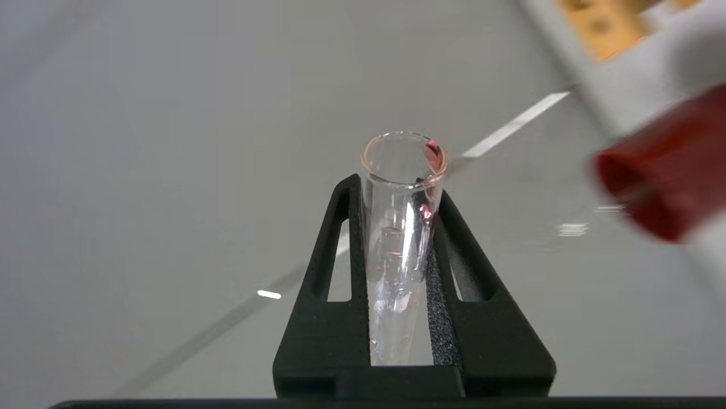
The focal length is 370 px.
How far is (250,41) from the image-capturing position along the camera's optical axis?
1.367ft

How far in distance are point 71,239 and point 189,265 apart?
153 millimetres

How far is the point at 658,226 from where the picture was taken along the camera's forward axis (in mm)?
274

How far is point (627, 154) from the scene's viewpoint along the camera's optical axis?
24.1 centimetres

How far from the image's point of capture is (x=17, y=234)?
17.61 inches

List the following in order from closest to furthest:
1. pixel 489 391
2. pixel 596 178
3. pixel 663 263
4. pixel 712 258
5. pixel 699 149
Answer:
pixel 489 391
pixel 699 149
pixel 596 178
pixel 712 258
pixel 663 263

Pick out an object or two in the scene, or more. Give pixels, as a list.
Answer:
- emptied glass tube (400, 250)

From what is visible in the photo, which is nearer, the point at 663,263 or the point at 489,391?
the point at 489,391

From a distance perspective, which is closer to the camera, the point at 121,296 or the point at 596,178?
the point at 596,178

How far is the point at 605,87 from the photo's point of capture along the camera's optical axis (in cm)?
35.1

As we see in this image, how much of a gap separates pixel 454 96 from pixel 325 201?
0.19 m

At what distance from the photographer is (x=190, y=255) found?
43.8 cm

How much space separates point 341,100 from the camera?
415 millimetres

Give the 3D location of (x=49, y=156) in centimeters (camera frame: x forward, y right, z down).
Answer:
(43.8, -37.5, -5.5)

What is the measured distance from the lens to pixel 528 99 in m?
0.40

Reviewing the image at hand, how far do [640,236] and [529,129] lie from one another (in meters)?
0.17

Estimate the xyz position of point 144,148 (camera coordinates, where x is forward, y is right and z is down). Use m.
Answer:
(0.432, -0.256, -0.063)

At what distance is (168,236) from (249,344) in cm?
16.3
